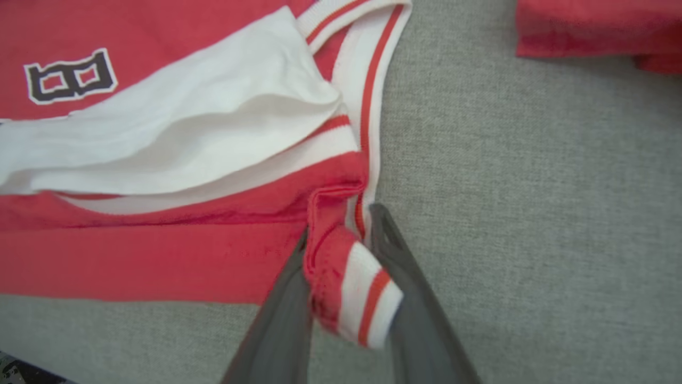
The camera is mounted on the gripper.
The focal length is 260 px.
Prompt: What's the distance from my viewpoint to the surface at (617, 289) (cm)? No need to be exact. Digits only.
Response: 9

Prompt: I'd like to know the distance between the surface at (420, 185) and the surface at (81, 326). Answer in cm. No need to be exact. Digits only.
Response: 17

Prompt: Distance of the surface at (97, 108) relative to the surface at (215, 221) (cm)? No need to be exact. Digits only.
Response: 8

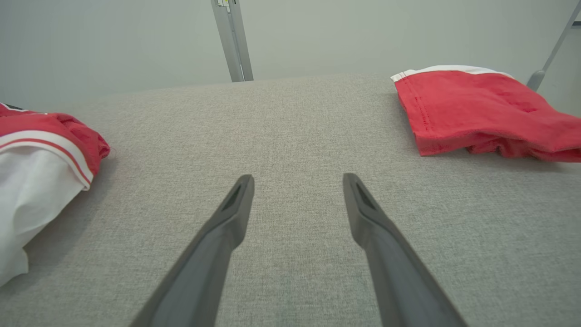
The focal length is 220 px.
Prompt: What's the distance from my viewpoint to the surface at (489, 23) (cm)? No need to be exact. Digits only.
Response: 59

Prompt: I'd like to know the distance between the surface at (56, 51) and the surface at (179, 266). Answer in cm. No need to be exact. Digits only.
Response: 95

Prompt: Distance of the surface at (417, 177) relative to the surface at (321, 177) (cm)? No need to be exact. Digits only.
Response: 9

